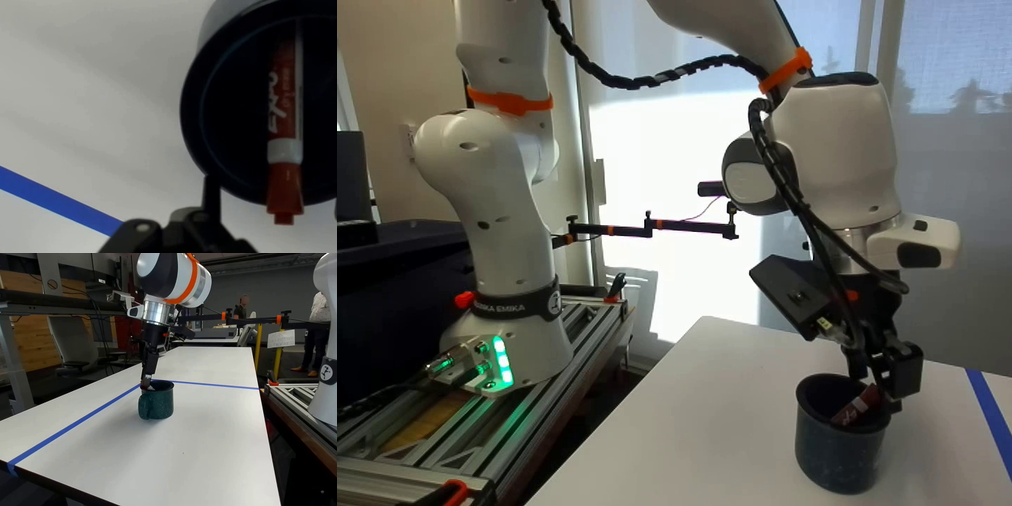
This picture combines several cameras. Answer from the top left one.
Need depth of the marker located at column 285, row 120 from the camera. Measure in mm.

157mm

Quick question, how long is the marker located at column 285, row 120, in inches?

3.2in

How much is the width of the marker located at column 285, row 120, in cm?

1.5cm

